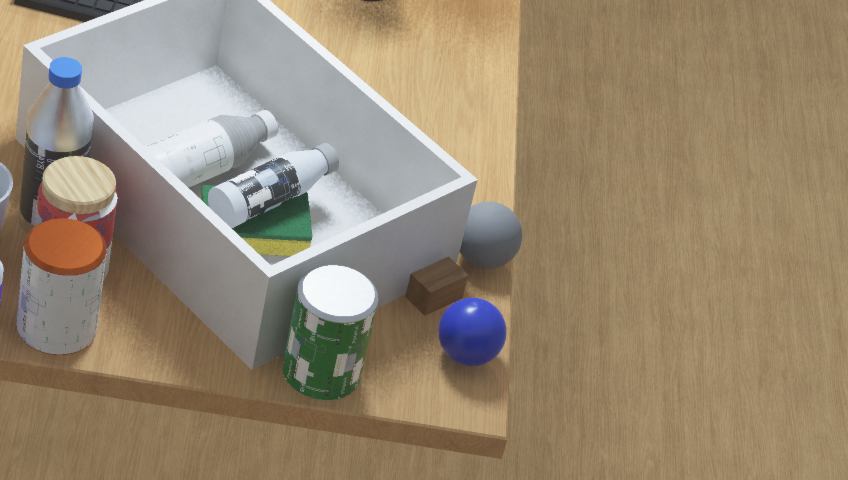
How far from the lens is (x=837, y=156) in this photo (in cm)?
423.1

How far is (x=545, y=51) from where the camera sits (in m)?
4.304

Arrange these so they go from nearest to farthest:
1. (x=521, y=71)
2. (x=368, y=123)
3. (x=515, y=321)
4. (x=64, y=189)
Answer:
(x=64, y=189), (x=368, y=123), (x=515, y=321), (x=521, y=71)

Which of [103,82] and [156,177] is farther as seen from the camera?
[103,82]

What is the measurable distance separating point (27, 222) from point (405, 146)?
0.373m

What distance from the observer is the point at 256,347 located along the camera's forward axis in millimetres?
2294

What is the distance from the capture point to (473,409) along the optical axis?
2.326m

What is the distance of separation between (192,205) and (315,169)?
0.609 feet

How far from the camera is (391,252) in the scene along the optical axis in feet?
7.734

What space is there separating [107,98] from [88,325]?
1.137ft

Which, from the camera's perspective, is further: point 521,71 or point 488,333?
point 521,71

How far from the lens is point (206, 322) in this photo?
234.4 cm

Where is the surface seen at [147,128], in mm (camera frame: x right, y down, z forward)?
(-282, -114, 2536)

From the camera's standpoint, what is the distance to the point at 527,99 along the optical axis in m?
4.196

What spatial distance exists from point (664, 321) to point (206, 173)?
1.519 metres

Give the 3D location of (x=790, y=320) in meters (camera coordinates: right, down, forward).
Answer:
(0.575, 0.126, 3.901)

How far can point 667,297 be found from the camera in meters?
3.890
